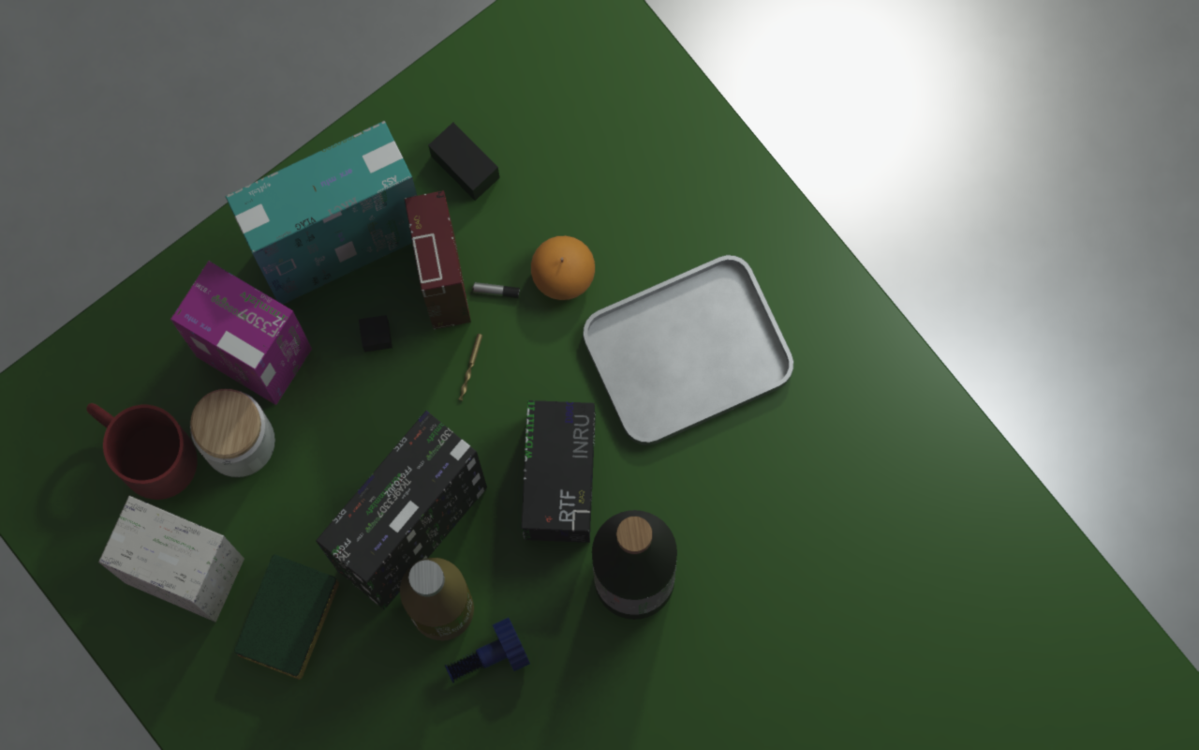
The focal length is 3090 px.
* **line length the mug near 147,450 to the block near 464,161:** 0.41 m
* **the block near 464,161 camera depth:** 2.96 m
* **the mug near 147,450 distance from lens:** 2.95 m
